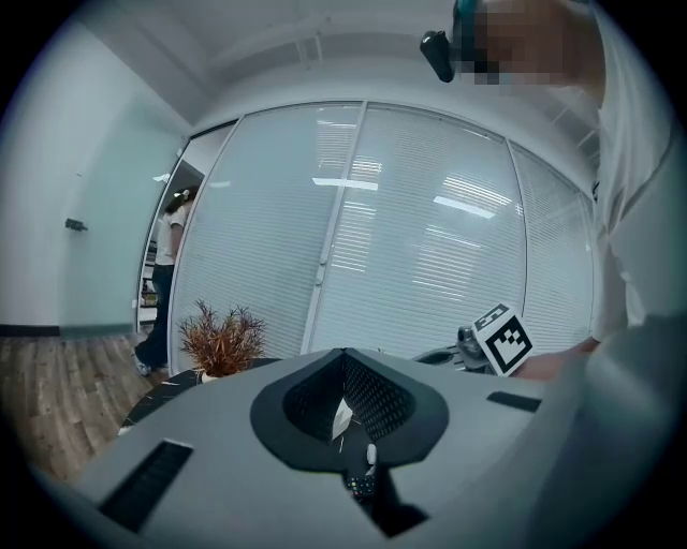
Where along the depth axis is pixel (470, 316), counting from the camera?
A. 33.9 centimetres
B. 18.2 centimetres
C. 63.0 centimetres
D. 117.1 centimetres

C. 63.0 centimetres

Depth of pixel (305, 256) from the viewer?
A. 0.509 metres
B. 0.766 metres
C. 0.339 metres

B. 0.766 metres

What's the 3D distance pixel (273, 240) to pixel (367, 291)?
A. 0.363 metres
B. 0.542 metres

B. 0.542 metres

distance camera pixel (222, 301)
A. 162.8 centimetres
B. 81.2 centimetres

B. 81.2 centimetres

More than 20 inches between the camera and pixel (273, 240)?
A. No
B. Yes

B. Yes

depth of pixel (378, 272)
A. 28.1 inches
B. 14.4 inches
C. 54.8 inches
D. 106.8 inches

A. 28.1 inches

